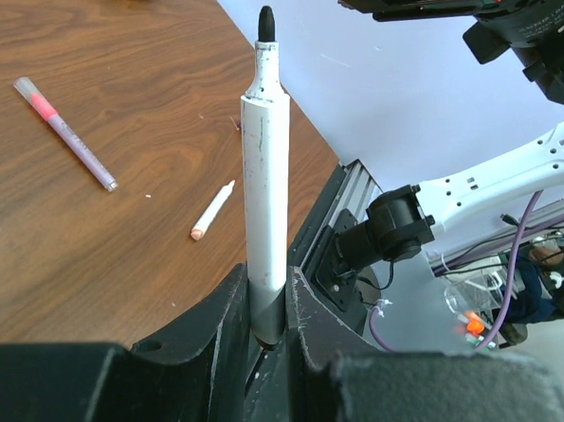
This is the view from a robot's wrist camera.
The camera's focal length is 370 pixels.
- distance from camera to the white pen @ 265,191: 10.0 cm
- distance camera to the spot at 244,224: 45.3 cm
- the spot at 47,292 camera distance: 26.7 cm
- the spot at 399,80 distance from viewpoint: 69.8 cm
